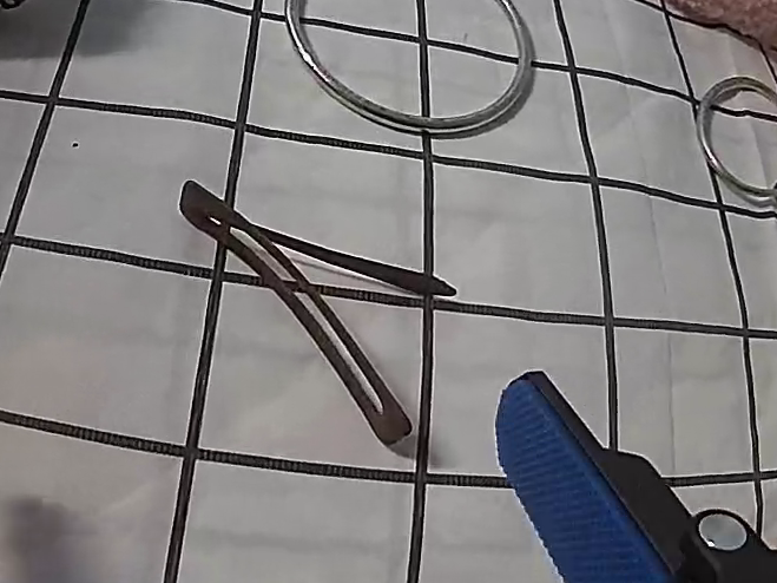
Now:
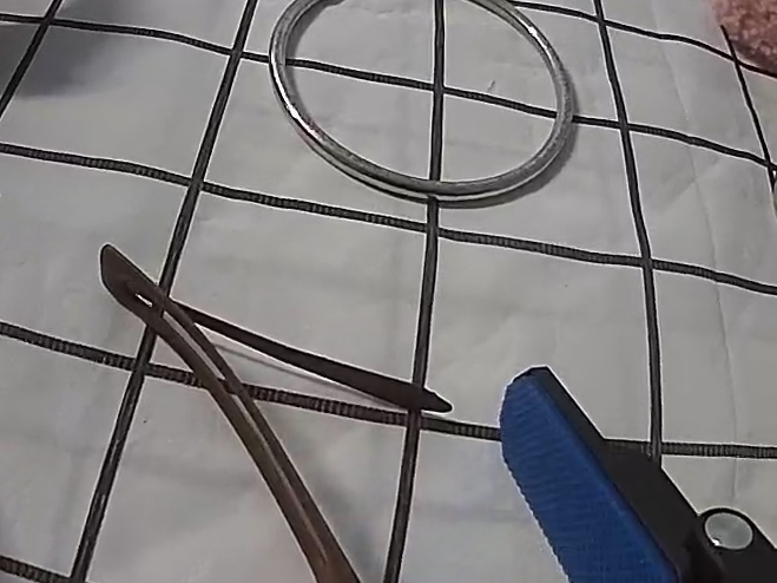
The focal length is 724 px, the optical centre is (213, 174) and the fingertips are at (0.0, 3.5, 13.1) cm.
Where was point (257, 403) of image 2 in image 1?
[319, 296]
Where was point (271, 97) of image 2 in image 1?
[290, 51]
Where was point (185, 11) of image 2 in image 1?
out of view
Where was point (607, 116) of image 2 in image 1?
[559, 61]
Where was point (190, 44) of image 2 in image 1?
[217, 6]
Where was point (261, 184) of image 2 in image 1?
[290, 124]
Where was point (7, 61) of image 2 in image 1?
[60, 26]
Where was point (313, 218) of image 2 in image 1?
[333, 150]
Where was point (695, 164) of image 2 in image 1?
[630, 100]
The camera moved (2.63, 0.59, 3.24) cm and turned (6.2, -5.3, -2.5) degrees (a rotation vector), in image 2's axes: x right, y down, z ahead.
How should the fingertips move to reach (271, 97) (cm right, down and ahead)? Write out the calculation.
In image 1: (290, 51)
Lens distortion: small
With the camera's turn undone = (290, 51) rotated by (-6.2, 5.3, 2.5) degrees = (361, 134)
Shift in x = 361 - 271 = 90 px
Pixels from centre = 361 - 213 = 148 px
Depth = (focal length * move right - pixels from centre * move ahead) / shift = (724 * 2.63 - 148 * 3.24) / 90 = (1904.12 - 479.52) / 90 = 1424.6 / 90 = 15.8 cm
Right of the camera = (x - centre x) * depth / focal length = (271 - 213) * 15.8 / 724 = 1.3 cm
Down from the camera = (y - centre y) * depth / focal length = (97 - 174) * 15.8 / 724 = -1.7 cm
Offset = (right, down, depth) - fingertips = (1.3, -1.7, 15.8) - (0.0, 3.5, 13.1) = (1.3, -5.2, 2.7) cm
Between the fingers? no
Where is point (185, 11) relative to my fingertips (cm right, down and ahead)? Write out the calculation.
In image 1: out of view, so can't triangulate
Depth: about 17.4 cm
Right of the camera = (x - centre x) * depth / focal length = (185 - 213) * 17.4 / 724 = -0.7 cm
Down from the camera = (y - centre y) * depth / focal length = (11 - 174) * 17.4 / 724 = -3.9 cm
Offset = (right, down, depth) - fingertips = (-0.7, -3.9, 17.4) - (0.0, 3.5, 13.1) = (-0.7, -7.4, 4.3) cm
Between the fingers? no
